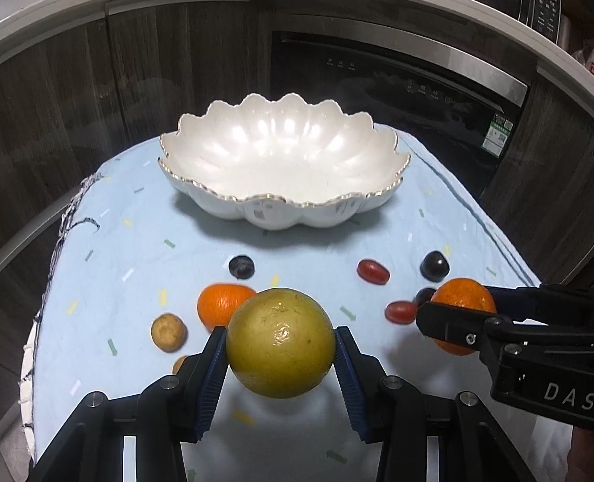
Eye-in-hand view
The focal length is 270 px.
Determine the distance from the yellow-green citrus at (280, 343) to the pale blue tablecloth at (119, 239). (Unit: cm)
23.7 centimeters
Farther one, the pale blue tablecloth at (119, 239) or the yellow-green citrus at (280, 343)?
the pale blue tablecloth
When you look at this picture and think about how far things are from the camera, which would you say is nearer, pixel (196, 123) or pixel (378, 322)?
pixel (378, 322)
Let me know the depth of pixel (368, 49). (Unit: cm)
44.3 centimeters
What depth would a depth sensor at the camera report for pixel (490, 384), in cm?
16.1 centimeters
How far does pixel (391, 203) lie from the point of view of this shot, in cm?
31.5 centimeters
